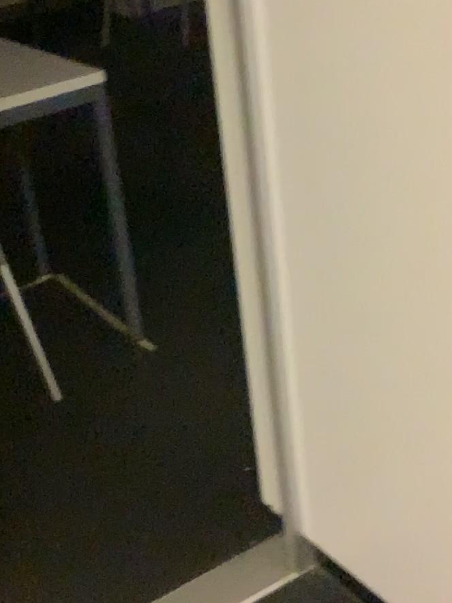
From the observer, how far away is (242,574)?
2.05 m

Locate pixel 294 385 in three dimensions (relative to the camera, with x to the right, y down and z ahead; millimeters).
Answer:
(114, 140, 1853)

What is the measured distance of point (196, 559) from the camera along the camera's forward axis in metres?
2.10

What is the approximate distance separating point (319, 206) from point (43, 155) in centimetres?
225

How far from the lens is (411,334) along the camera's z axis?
1.55 m

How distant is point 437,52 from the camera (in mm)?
1290

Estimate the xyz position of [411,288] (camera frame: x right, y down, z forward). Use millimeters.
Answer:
(254, -19, 1505)

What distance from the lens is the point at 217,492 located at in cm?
229

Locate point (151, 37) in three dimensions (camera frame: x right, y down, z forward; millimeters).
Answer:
(-337, -1179, 4825)

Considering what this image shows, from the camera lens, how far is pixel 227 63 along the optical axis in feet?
5.44

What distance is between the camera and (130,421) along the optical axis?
100.0 inches

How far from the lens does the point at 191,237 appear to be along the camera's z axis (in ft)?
11.2

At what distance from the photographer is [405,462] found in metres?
1.66
